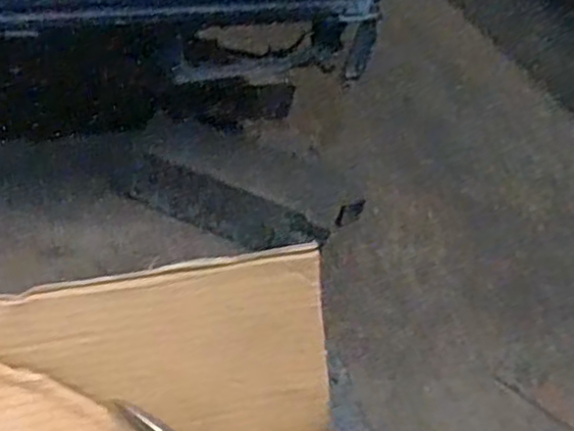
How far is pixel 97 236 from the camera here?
6.424 ft

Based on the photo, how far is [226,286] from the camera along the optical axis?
27.6 cm

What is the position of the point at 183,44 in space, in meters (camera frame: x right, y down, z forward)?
(-0.271, -0.438, 1.833)

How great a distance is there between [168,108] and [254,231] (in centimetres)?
43.4

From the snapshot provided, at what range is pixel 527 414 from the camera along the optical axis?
1918mm

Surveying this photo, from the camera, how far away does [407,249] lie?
7.430 ft

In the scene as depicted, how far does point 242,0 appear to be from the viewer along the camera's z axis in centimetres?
174.1

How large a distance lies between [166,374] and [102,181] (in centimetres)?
174.8

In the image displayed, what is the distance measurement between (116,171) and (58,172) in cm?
16.4

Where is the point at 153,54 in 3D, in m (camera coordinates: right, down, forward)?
(-0.351, -0.420, 1.846)

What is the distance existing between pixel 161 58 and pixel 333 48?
0.464 metres

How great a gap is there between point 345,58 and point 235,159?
39.6cm

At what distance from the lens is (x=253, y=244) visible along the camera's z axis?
6.935 ft

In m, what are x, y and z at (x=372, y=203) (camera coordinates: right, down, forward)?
(0.232, -0.034, 2.300)

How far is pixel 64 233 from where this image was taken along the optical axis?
6.338 ft

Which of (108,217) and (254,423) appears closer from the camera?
(254,423)

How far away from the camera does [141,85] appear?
1.887 meters

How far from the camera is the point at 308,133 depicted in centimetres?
223.7

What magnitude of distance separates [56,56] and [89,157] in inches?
11.46
